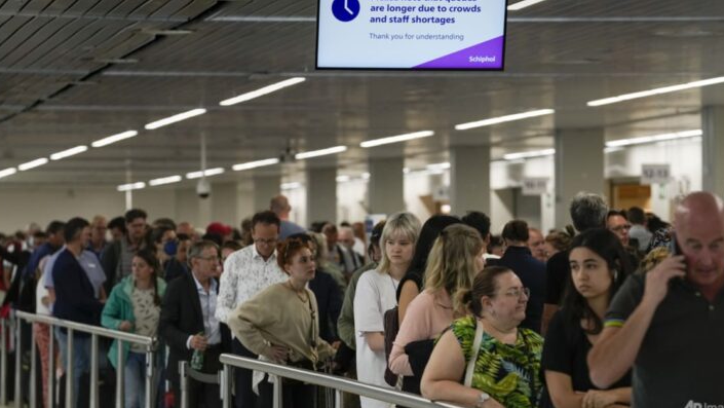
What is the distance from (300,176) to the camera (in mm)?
43093

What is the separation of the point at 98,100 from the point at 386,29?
970 centimetres

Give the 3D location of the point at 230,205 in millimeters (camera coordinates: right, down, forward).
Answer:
(-4459, 35, 47377)

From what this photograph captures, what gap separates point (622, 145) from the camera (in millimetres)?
32465

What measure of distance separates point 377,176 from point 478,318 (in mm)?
29395

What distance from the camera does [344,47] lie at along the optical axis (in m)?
9.19

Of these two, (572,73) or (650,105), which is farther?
(650,105)

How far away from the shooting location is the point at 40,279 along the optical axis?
517 inches

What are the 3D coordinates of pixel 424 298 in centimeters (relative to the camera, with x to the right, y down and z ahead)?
(28, 42, 619)

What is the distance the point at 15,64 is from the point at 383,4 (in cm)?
629

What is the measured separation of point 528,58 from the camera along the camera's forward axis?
571 inches

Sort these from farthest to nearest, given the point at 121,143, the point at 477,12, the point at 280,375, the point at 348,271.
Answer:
the point at 121,143 → the point at 348,271 → the point at 477,12 → the point at 280,375

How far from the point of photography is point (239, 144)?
28.0 m

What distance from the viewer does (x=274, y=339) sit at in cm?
826

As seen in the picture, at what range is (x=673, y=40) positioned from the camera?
44.1 feet

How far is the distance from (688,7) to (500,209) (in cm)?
3183

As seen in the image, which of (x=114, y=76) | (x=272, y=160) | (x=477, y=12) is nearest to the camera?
(x=477, y=12)

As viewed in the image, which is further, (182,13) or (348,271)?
(348,271)

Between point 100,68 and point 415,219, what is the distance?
8.12m

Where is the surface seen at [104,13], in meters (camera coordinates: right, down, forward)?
(-2.04, -1.51, 11.07)

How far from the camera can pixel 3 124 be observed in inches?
845

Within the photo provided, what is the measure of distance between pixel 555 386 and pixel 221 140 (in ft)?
74.6

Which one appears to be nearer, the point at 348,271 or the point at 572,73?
the point at 572,73
